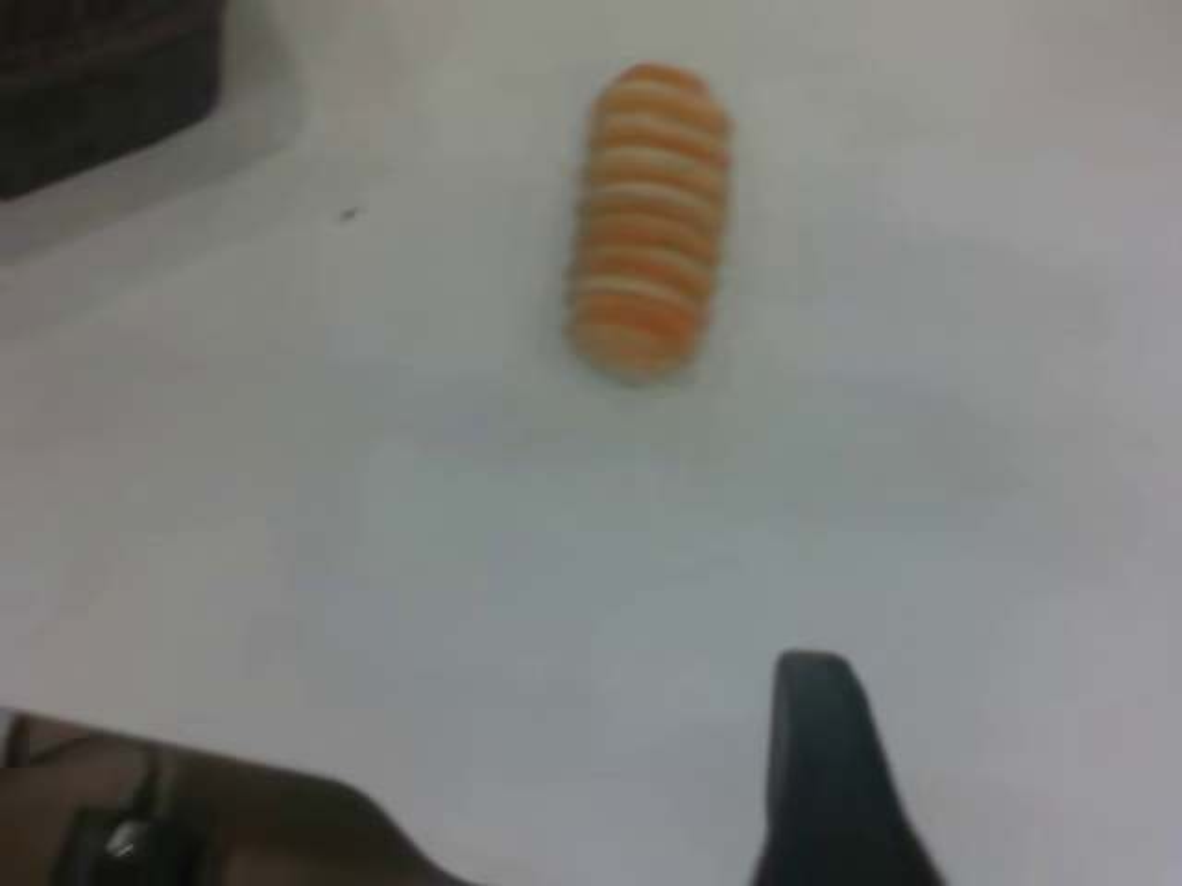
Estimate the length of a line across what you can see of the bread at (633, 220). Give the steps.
Physical size ≈ 6.2 cm
Edge pixels: (576, 213), (722, 233)
Size in the image = √((722 − 576)² + (233 − 213)²) = 147 px
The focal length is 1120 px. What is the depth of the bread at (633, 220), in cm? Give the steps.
Depth = focal length × physical size ÷ size in the image = 1120 × 6.2 ÷ 147 = 47.2 cm
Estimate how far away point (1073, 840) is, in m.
0.39
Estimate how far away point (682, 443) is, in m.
0.46
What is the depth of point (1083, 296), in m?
0.48
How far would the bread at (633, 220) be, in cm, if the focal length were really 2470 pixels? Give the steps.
Depth = focal length × physical size ÷ size in the image = 2470 × 6.2 ÷ 147 = 104.2 cm
